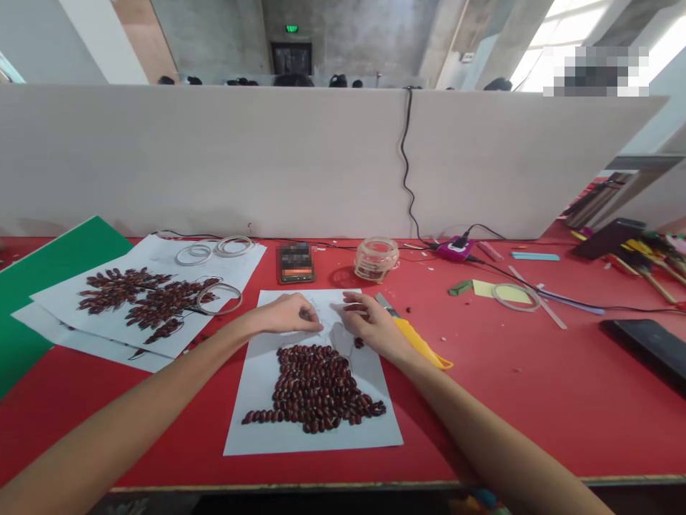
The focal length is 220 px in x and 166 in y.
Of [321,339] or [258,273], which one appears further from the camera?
[258,273]

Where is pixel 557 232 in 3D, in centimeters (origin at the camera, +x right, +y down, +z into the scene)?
(66.7, -10.2, 76.4)

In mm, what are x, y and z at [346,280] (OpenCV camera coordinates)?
(6, 67, 504)

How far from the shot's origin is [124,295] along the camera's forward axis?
1.356ft

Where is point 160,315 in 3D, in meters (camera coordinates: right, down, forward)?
(-0.336, 0.141, 0.385)

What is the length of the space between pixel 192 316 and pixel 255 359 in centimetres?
16.1

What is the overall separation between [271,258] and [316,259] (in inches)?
4.44

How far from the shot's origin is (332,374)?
0.337 meters

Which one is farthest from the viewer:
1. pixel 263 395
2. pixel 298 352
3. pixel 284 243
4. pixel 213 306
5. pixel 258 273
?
pixel 284 243

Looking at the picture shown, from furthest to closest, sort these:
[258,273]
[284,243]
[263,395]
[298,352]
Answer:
1. [284,243]
2. [258,273]
3. [298,352]
4. [263,395]

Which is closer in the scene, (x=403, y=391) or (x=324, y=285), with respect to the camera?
(x=403, y=391)

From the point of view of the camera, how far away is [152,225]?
1.847 ft

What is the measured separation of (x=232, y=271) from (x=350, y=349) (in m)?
0.335

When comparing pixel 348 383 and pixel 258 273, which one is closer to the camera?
pixel 348 383

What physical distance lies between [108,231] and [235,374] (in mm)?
485

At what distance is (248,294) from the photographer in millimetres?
448

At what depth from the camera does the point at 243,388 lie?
0.311 m

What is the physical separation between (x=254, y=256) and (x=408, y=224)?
0.418 metres

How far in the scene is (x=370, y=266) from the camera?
0.449 m

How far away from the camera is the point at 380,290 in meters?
0.488

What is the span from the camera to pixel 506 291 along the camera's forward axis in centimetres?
51.4

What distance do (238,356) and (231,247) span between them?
0.349m

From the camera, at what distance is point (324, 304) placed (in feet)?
1.461
